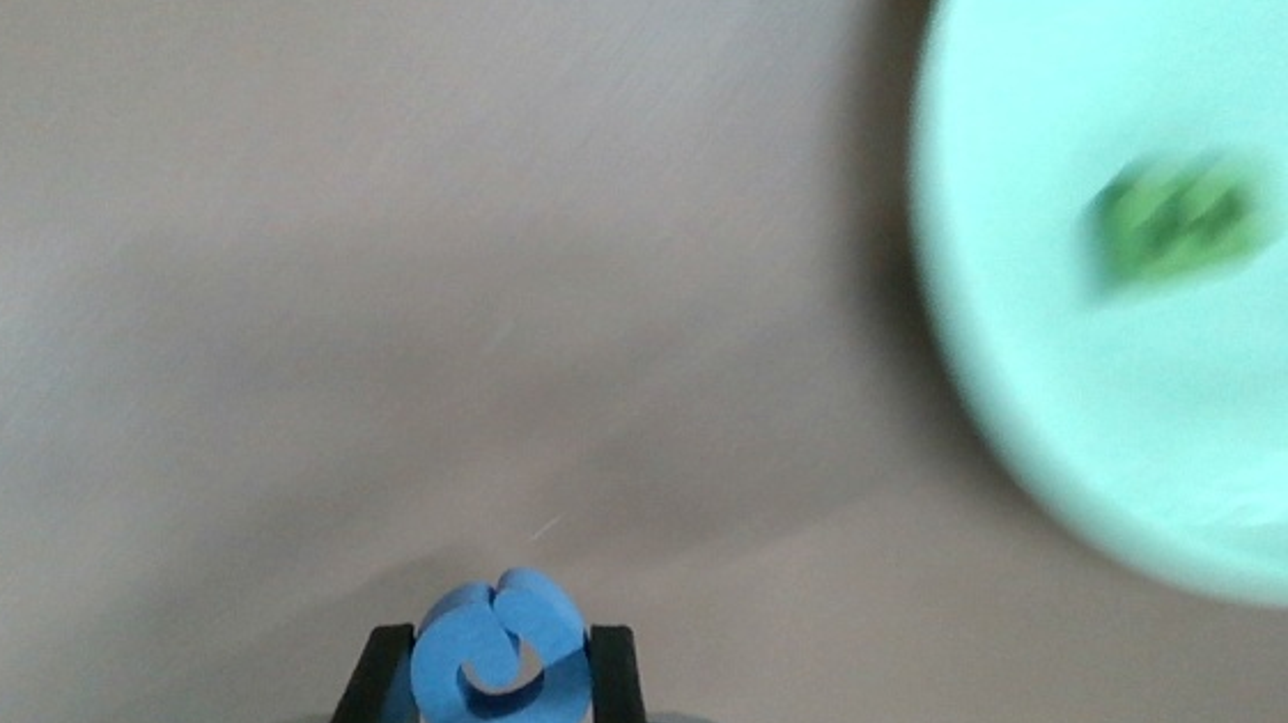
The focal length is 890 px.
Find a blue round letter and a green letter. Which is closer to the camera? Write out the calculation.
Blue round letter: pixel (499, 666), depth: about 14.8 cm
Green letter: pixel (1181, 221), depth: about 18.7 cm
Compare the depths: 14.8 < 18.7
Closer to the camera: blue round letter
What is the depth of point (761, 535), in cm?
20.4
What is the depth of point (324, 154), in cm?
18.2
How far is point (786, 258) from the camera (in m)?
0.191
